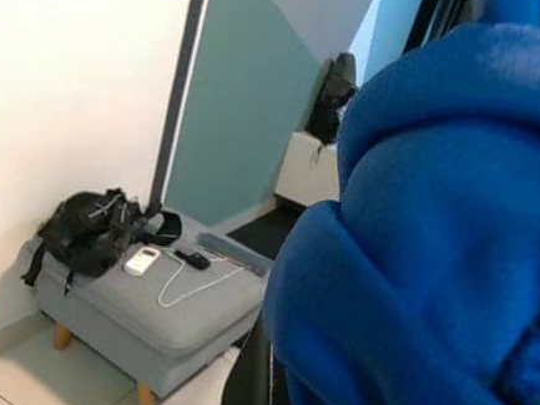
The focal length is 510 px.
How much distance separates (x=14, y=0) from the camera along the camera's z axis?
90.4cm

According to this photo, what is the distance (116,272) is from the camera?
1101 millimetres

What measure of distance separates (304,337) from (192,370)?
1.153 metres

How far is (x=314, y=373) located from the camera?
0.201 feet

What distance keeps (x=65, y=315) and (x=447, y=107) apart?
3.975ft

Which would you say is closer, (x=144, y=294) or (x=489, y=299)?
(x=489, y=299)

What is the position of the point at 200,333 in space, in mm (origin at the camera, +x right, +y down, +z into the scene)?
(-148, 275, 1053)

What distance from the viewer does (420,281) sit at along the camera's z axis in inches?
2.27

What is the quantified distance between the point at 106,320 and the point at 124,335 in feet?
0.170

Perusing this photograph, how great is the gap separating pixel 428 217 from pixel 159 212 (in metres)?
1.281

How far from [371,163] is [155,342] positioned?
103.0cm

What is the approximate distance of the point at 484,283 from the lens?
0.187 ft

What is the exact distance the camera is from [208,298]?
3.712 feet

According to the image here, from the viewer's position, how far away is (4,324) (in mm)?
1168

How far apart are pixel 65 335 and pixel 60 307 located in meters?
0.154

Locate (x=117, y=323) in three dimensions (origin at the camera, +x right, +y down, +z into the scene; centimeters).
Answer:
(-32.3, 25.7, 106.1)

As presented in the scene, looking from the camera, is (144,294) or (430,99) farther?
(144,294)

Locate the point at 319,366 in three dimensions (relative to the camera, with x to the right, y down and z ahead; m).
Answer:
(0.006, 0.020, 0.061)

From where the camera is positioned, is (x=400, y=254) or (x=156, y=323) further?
(x=156, y=323)

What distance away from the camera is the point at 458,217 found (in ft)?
0.187

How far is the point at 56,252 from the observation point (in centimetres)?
105.9
